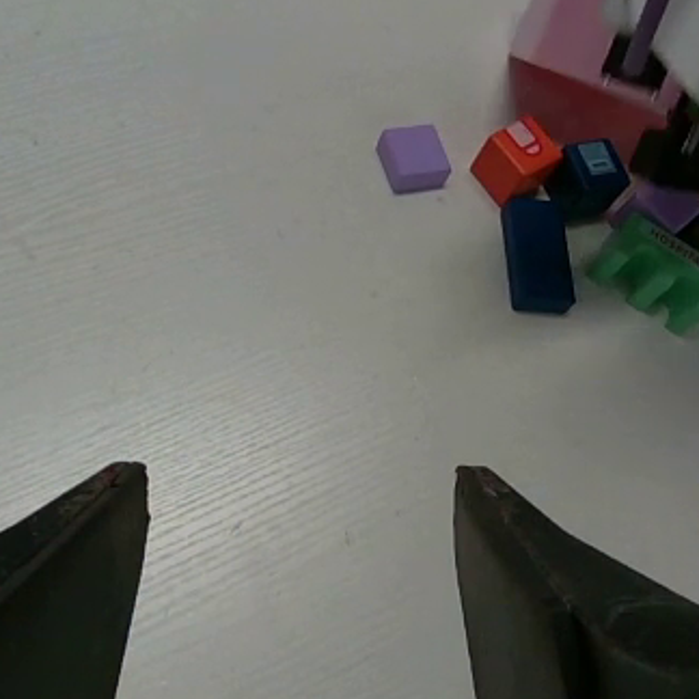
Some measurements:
Which direction, left or right, is a sideways-moving arm going if it passes over the green block at (x=641, y=262) before the orange block at (x=518, y=158)?
Answer:
Left
If I nudge the dark blue block at (x=531, y=223) away from the green block at (x=641, y=262), which way does it travel in the photo, left or right?
Answer:
Left
